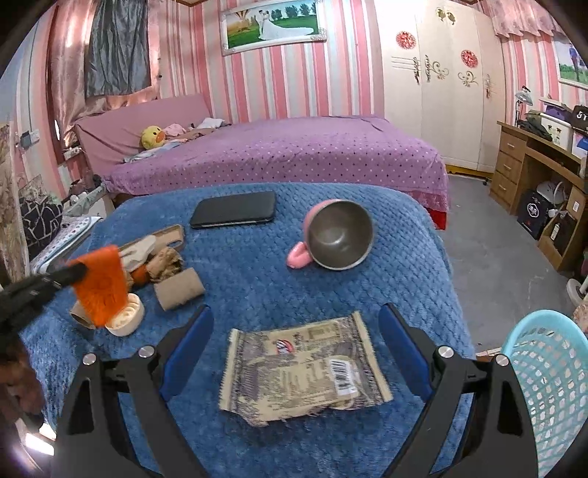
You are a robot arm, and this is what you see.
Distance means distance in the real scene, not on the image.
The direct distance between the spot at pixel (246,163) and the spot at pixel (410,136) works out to 87.4 cm.
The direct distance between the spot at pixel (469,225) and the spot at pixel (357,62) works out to 219.8 cm.
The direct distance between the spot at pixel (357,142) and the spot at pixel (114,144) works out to 178.5 cm.
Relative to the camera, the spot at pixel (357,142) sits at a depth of 90.1 cm.
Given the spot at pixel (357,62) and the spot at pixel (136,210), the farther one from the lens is the spot at pixel (357,62).
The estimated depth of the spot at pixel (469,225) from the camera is 114.9 cm.
